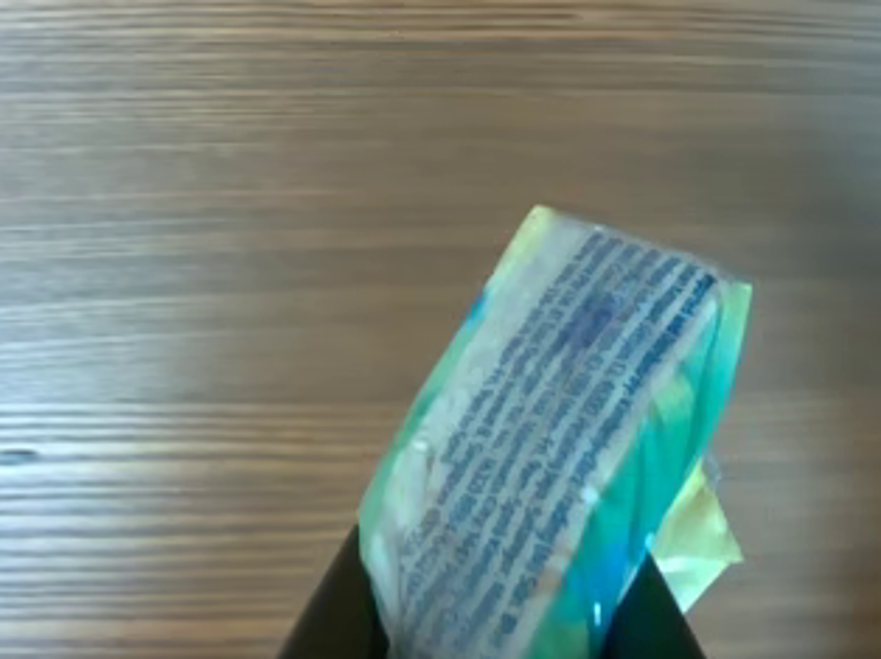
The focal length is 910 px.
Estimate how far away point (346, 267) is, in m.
0.291
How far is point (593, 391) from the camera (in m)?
0.079
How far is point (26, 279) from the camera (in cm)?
27.7
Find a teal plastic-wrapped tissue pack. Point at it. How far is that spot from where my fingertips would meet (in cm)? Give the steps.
Where the fingertips would meet: at (486, 565), depth: about 9.5 cm
Teal plastic-wrapped tissue pack: at (540, 464), depth: about 7.7 cm
Forward = object depth - fingertip depth = 7.7 - 9.5 = -1.8 cm
Right of the fingertips: about 0.5 cm
Down from the fingertips: about -1.5 cm
Distance = sqrt(forward^2 + right^2 + down^2) = sqrt((-1.8)^2 + 0.5^2 + (-1.5)^2) = 2.4 cm
